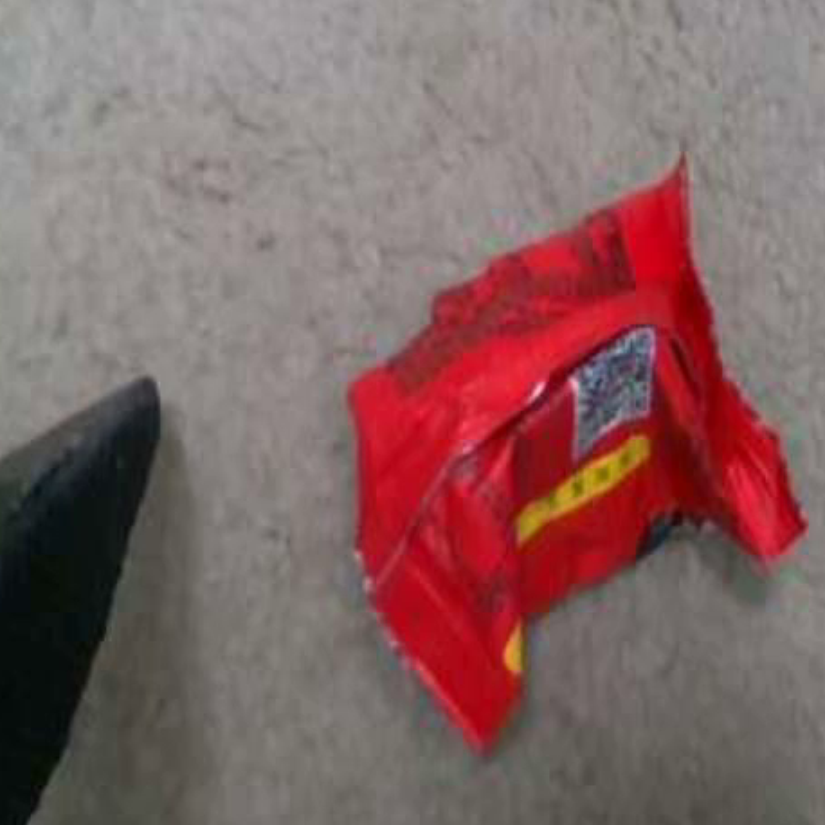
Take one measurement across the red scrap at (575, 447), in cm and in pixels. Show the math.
Actual span ~ 5.5 cm
Edges: (366, 586), (719, 352)
Span in pixels = sqrt((719 - 366)**2 + (586 - 352)**2) = 424 px
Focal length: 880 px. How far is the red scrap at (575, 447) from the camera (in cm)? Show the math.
Distance = focal length * actual span / span in pixels = 880 * 5.5 / 424 = 11.4 cm
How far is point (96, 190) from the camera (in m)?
0.133
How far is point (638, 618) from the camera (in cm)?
13.2
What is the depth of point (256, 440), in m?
0.128
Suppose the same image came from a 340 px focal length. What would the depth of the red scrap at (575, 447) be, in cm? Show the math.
Distance = focal length * actual span / span in pixels = 340 * 5.5 / 424 = 4.4 cm
